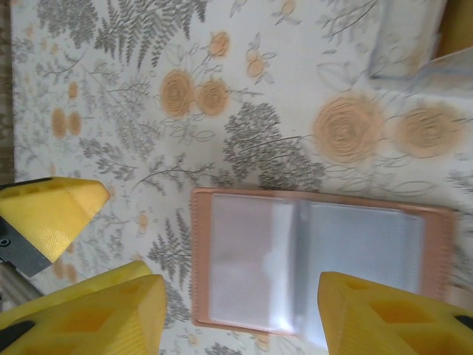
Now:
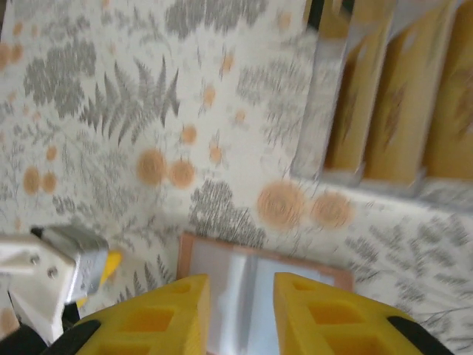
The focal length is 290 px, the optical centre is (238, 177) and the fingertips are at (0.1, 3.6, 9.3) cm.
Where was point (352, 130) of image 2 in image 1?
out of view
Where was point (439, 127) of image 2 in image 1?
out of view
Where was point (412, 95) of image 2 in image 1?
out of view
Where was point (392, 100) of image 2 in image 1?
out of view
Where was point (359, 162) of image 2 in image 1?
out of view
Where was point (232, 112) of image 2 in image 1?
[276, 4]
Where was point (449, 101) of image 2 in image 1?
out of view
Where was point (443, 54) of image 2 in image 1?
out of view
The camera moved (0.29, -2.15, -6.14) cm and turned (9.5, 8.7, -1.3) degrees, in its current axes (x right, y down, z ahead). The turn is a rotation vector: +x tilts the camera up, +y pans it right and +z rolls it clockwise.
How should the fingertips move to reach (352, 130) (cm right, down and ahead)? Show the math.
In image 1: out of view, so can't triangulate
Estimated depth ~ 16.9 cm
Right of the camera = (x - centre x) * depth / focal length = (352 - 238) * 16.9 / 290 = 6.6 cm
Down from the camera = (y - centre y) * depth / focal length = (130 - 177) * 16.9 / 290 = -2.7 cm
From the fingertips = (right, down, depth) - fingertips = (6.6, -2.7, 16.9) - (0.1, 3.6, 9.3) = (6.5, -6.3, 7.6) cm
Between the fingers? no
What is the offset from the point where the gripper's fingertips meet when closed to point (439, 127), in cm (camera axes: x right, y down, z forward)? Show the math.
In image 1: out of view, so can't triangulate
Estimated depth ~ 13.1 cm
Right of the camera = (x - centre x) * depth / focal length = (439 - 238) * 13.1 / 290 = 9.1 cm
Down from the camera = (y - centre y) * depth / focal length = (127 - 177) * 13.1 / 290 = -2.3 cm
From the fingertips = (right, down, depth) - fingertips = (9.1, -2.3, 13.1) - (0.1, 3.6, 9.3) = (9.0, -5.9, 3.8) cm
Between the fingers? no
